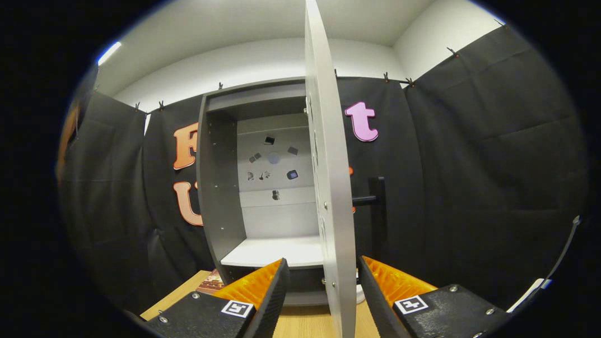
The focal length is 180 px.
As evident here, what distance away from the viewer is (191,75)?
1.851 feet

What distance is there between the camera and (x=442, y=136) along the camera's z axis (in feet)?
1.06

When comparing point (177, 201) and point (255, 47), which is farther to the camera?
point (255, 47)

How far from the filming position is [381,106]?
39.2cm

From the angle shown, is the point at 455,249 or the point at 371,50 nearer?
the point at 455,249

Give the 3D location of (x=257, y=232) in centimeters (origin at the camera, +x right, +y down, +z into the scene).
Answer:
(-7.9, 12.7, 29.5)

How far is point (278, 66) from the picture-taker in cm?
59.2

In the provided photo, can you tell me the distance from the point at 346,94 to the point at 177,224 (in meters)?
0.63

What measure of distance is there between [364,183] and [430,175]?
179 millimetres

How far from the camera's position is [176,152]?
43.1 cm

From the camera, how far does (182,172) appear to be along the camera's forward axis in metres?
0.43

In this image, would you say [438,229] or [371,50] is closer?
[438,229]

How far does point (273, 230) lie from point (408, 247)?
338mm

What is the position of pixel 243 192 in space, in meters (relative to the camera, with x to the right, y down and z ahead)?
(-0.101, 0.046, 0.301)

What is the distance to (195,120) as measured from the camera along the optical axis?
436 mm

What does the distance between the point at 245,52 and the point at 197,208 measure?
0.69 meters

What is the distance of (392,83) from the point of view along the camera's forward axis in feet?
1.31
